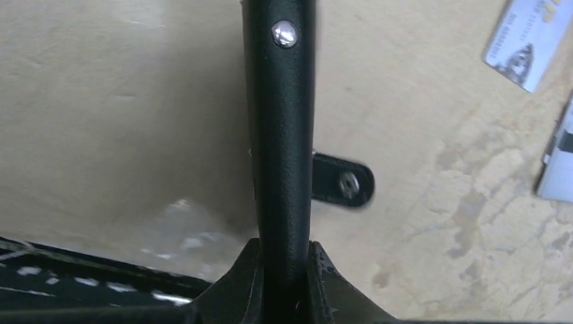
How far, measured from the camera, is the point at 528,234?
0.297 meters

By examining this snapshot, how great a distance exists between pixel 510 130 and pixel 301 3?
0.215m

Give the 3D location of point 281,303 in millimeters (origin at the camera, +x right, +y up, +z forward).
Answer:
(-1, -30, 85)

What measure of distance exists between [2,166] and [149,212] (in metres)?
0.053

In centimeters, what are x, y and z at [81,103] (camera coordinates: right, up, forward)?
(-7.2, 2.1, 14.6)

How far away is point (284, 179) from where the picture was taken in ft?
0.332

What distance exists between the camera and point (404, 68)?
0.667 ft

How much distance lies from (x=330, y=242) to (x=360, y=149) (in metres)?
0.052

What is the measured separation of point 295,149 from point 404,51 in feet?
0.415

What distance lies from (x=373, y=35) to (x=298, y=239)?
12.1 cm

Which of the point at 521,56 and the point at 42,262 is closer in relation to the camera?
the point at 42,262

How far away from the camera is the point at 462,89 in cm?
22.5

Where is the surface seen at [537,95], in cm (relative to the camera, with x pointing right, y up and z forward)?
(16.0, 4.2, 25.6)

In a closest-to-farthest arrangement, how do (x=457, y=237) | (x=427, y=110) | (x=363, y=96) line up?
(x=363, y=96) < (x=427, y=110) < (x=457, y=237)

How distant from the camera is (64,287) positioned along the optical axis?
0.514 ft

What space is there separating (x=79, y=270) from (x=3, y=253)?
0.026 metres

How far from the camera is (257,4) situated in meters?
0.090

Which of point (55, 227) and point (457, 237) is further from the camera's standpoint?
point (457, 237)

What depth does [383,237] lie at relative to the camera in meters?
0.231

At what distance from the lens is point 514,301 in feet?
1.040

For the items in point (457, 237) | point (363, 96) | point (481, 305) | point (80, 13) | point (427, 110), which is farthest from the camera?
point (481, 305)

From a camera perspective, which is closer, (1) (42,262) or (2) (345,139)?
(1) (42,262)

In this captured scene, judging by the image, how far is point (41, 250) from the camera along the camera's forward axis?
152 mm
